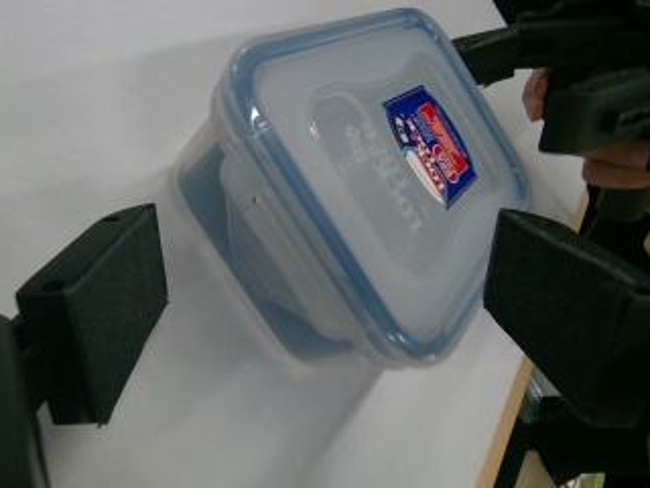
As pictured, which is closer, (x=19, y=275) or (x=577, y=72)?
(x=19, y=275)

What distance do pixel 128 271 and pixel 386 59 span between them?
106 mm

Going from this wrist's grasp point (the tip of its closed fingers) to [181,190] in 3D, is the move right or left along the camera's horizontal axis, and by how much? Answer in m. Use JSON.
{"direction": "left", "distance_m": 0.043}

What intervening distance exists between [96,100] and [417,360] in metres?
0.118

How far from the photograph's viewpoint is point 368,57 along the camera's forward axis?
13.8 cm

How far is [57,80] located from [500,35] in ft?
0.635

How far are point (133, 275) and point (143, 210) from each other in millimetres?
15

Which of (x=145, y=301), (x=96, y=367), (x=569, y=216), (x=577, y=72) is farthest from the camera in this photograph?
(x=569, y=216)

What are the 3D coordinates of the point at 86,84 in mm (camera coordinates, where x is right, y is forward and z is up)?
(-72, 127, 48)

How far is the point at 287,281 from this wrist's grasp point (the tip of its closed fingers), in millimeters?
20

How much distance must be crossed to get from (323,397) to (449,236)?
0.217 feet

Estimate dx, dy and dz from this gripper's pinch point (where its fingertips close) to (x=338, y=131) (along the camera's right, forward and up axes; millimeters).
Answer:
(6, 9, 25)

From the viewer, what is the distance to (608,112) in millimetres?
164

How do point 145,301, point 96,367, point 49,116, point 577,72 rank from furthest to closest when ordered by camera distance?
point 577,72
point 49,116
point 145,301
point 96,367

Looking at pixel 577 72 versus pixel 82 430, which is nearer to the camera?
pixel 82 430

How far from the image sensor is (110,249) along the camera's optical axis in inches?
3.03

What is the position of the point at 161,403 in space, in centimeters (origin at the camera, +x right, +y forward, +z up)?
(-4.3, 11.2, -4.1)

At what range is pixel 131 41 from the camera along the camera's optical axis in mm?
143

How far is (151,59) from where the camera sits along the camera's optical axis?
5.74 inches

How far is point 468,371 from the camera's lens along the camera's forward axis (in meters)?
0.205

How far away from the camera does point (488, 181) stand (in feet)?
0.530

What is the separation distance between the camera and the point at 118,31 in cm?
14.1

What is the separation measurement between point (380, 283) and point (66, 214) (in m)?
0.084

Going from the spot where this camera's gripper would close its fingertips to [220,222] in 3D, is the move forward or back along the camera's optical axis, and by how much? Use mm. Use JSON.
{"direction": "forward", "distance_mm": 25}

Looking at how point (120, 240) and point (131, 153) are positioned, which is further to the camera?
point (131, 153)

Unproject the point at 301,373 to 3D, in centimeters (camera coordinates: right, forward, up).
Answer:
(-0.8, 14.4, -4.2)

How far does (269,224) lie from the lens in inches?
4.31
